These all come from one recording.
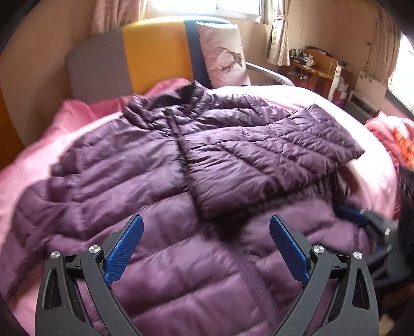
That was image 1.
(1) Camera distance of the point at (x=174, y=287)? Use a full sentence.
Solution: The camera is separated from the point at (x=174, y=287) by 9.8 centimetres.
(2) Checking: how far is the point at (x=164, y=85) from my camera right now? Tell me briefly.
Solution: The point at (x=164, y=85) is at a depth of 77.1 centimetres.
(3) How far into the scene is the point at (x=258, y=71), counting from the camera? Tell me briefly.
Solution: The point at (x=258, y=71) sits 87.1 centimetres from the camera.
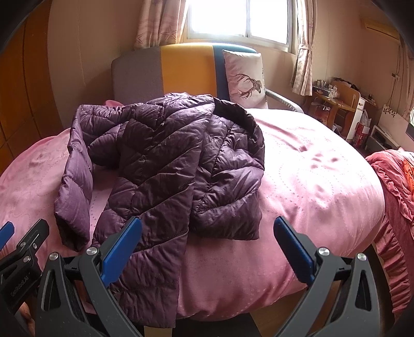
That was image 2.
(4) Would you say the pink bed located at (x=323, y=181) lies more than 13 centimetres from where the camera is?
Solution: Yes
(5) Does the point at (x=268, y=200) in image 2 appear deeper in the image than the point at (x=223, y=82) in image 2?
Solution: No
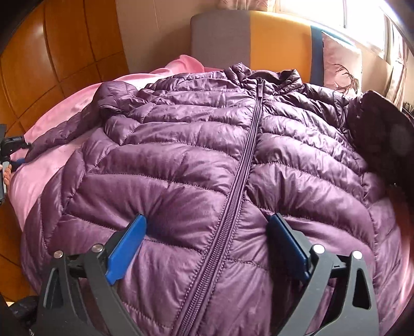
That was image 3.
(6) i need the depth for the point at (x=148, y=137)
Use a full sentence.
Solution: The point at (x=148, y=137) appears at a camera distance of 15.5 centimetres.
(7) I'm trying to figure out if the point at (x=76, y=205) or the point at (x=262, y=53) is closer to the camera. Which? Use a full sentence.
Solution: Depth-wise, of the point at (x=76, y=205) and the point at (x=262, y=53), the nearer is the point at (x=76, y=205).
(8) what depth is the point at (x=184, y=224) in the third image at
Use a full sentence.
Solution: Along the camera's viewing axis, the point at (x=184, y=224) in the third image is 10.0 centimetres out.
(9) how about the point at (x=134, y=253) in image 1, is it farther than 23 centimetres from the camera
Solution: No
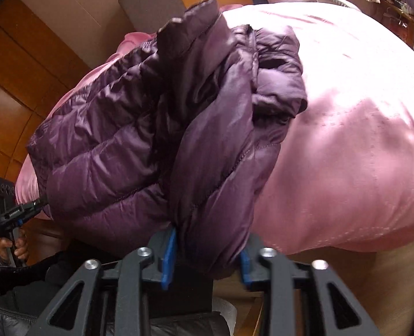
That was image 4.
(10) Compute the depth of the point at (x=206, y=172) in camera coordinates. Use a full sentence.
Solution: The point at (x=206, y=172) lies at roughly 8.6 centimetres from the camera.
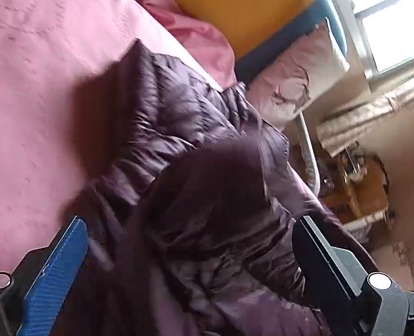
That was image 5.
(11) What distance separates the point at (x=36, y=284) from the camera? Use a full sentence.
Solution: Relative to the camera, the point at (x=36, y=284) sits at a depth of 7.2 centimetres.
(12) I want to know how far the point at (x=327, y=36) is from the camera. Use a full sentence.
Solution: In camera coordinates, the point at (x=327, y=36) has a depth of 103.2 centimetres.
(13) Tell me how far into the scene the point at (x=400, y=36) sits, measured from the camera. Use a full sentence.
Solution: The point at (x=400, y=36) has a depth from the camera of 148.9 centimetres.
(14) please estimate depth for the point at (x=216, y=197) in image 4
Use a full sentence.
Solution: From where the picture was taken, the point at (x=216, y=197) in image 4 is about 8.4 centimetres away.
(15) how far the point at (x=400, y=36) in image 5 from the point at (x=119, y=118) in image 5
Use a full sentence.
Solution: From the point at (x=400, y=36) in image 5 to the point at (x=119, y=118) in image 5 it is 196.2 centimetres.
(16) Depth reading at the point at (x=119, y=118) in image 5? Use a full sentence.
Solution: From the lens, the point at (x=119, y=118) in image 5 is about 23.0 centimetres away.
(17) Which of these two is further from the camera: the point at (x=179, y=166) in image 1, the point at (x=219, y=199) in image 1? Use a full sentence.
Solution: Comparing how far the point at (x=179, y=166) in image 1 and the point at (x=219, y=199) in image 1 are from the camera, the farther is the point at (x=179, y=166) in image 1.
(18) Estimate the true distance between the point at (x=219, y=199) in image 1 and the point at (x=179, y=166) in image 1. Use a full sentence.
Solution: The distance from the point at (x=219, y=199) in image 1 to the point at (x=179, y=166) in image 1 is 7.2 centimetres.
